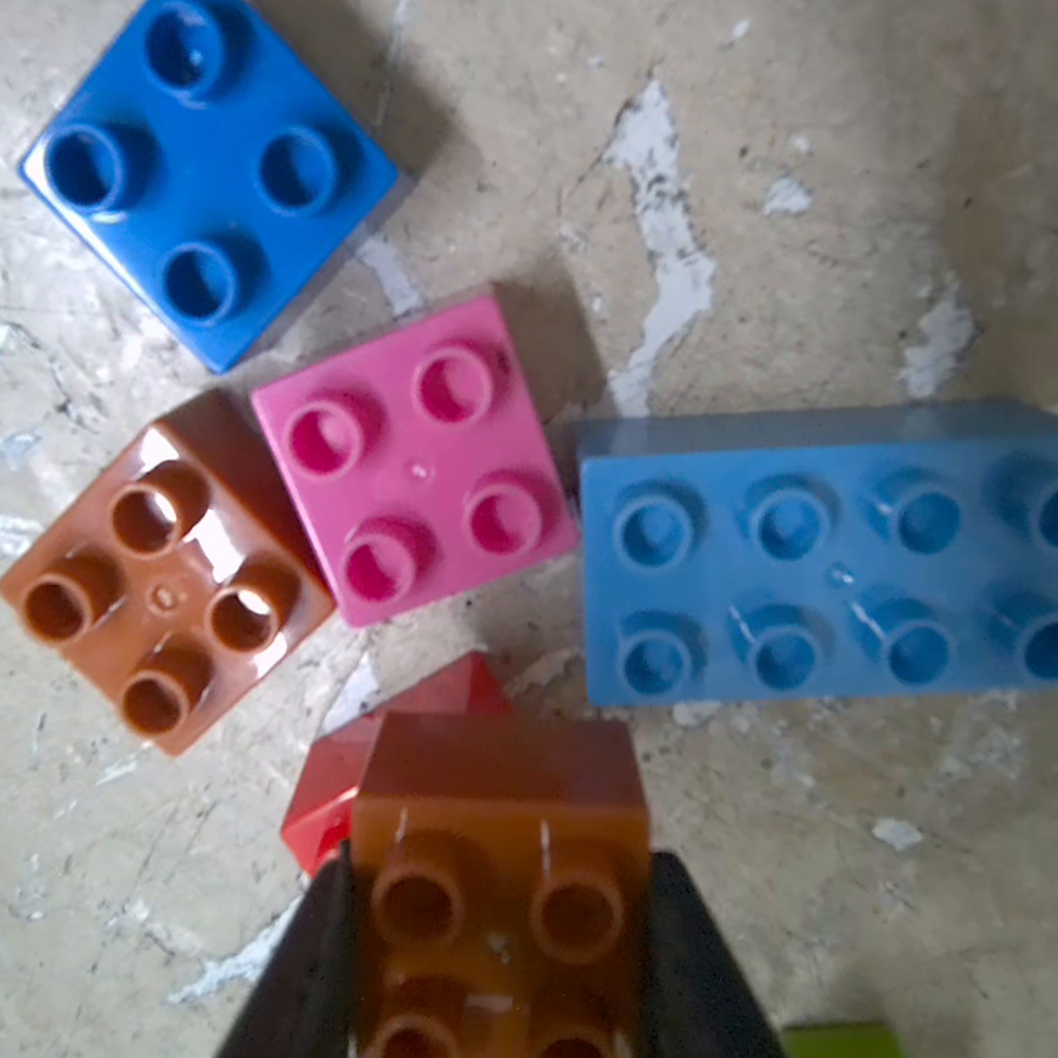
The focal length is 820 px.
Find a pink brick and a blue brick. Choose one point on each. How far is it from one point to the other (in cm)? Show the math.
Pink brick: at (407, 438), depth ≈ 9.9 cm
Blue brick: at (204, 159), depth ≈ 9.2 cm
Difference across the image ≈ 3.6 cm
Depth difference = 9.9 - 9.2 = 0.7 cm
Total distance = √(difference across the image² + depth difference²) = √(3.6² + 0.7²) = 3.7 cm
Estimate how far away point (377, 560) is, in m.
0.102
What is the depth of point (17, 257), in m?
0.114
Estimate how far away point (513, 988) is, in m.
0.088
